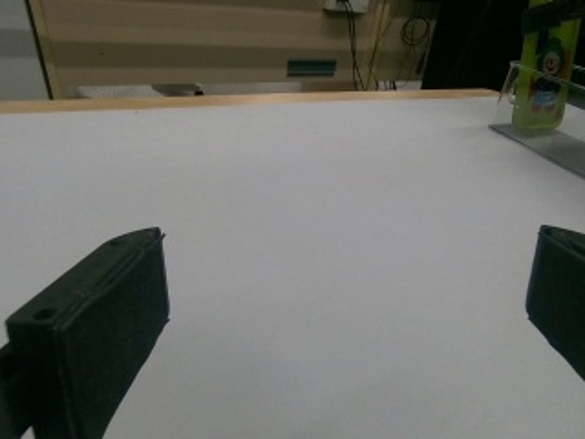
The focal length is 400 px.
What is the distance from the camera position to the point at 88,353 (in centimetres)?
6.3

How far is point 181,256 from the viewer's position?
21.9cm

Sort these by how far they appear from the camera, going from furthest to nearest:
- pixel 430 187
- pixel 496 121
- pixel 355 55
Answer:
pixel 355 55, pixel 496 121, pixel 430 187

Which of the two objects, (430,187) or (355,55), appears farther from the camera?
(355,55)

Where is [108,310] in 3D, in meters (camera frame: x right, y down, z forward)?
(-0.031, 0.016, 0.069)

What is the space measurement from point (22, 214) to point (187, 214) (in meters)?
0.09

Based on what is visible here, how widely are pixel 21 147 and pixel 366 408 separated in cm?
30.4

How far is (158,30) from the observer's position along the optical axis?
50.71 inches

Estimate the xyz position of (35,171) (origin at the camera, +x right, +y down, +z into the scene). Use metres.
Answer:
(-0.177, -0.033, 0.277)

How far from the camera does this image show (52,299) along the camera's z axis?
0.06 m

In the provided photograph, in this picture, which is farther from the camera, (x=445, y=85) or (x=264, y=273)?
(x=445, y=85)

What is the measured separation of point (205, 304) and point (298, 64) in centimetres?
149.6

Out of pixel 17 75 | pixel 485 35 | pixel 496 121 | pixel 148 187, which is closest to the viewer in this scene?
pixel 148 187

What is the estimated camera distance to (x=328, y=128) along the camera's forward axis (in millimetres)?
399

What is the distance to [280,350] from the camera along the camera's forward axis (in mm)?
175

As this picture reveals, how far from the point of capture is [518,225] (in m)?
0.28

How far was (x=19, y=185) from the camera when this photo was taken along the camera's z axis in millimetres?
260

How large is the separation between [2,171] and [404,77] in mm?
1745

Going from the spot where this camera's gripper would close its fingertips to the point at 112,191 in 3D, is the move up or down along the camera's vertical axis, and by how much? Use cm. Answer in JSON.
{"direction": "up", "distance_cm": 2.6}

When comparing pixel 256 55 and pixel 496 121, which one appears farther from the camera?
pixel 256 55

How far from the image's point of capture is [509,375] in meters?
0.17

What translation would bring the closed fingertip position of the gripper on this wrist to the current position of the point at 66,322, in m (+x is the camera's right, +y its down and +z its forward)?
(-0.046, 0.008, -0.055)

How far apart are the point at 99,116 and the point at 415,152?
0.29 metres

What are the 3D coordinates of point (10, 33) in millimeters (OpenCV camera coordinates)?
(-794, -522, 1132)

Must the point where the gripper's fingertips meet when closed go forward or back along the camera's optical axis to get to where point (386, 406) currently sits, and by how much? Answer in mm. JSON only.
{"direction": "forward", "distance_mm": 43}

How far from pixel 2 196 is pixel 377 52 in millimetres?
1636

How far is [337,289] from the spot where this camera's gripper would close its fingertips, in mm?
101
